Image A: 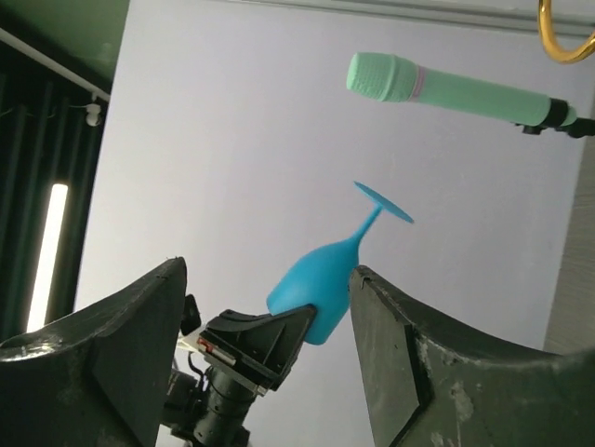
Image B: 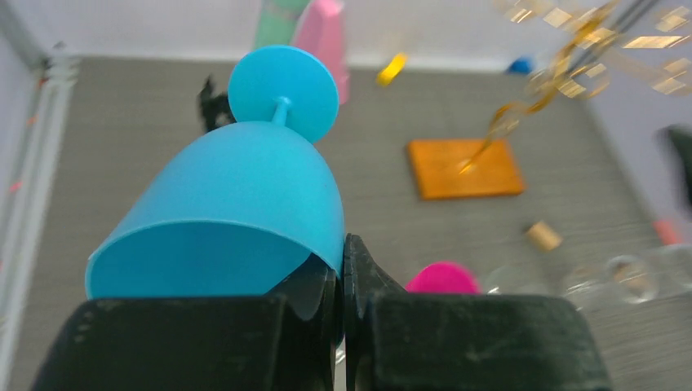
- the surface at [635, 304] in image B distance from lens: 0.626 m
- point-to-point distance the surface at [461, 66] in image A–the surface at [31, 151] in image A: 2.113 m
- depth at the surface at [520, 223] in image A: 0.791 m
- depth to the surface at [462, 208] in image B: 0.641 m
